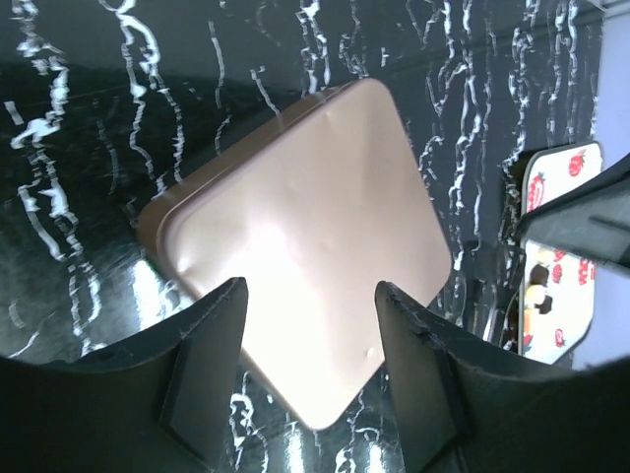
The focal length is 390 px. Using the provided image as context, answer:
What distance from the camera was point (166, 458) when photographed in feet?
0.238

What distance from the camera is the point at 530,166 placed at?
1.609ft

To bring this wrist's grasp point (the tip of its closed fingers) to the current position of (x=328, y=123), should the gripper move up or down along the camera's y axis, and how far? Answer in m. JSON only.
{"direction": "up", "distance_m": 0.090}

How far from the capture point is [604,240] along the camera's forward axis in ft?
0.701

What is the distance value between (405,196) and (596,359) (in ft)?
2.302

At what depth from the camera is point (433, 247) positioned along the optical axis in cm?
31.0

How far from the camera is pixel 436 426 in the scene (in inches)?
3.19

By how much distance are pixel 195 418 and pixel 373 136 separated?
214 mm

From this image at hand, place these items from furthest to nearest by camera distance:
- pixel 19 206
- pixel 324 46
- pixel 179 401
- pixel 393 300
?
pixel 324 46, pixel 19 206, pixel 393 300, pixel 179 401

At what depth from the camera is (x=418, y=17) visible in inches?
14.20

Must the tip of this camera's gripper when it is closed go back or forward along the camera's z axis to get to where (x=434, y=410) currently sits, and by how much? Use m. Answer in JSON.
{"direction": "back", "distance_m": 0.067}

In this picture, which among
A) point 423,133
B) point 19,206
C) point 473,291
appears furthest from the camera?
point 473,291

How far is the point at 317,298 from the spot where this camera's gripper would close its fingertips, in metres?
0.095

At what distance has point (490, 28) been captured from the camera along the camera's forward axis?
431 mm

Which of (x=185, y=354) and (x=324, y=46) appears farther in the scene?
(x=324, y=46)

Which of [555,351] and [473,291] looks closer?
[473,291]

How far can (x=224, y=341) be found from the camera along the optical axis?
109mm

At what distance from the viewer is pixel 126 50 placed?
0.222 m

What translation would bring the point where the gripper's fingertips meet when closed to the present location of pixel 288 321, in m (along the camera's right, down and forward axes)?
(-0.015, 0.030, 0.083)

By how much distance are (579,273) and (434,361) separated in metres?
0.734

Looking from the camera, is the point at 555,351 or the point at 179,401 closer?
the point at 179,401

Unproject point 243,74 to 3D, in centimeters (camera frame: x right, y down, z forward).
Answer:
(-5.1, -11.5, 26.6)

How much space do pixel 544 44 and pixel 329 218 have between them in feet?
1.542

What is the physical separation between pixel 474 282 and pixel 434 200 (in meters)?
0.138

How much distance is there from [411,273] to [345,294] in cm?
6.9

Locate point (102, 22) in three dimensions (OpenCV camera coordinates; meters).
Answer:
(-0.120, -0.122, 0.213)

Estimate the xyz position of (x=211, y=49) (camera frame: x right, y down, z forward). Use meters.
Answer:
(-0.069, -0.125, 0.250)
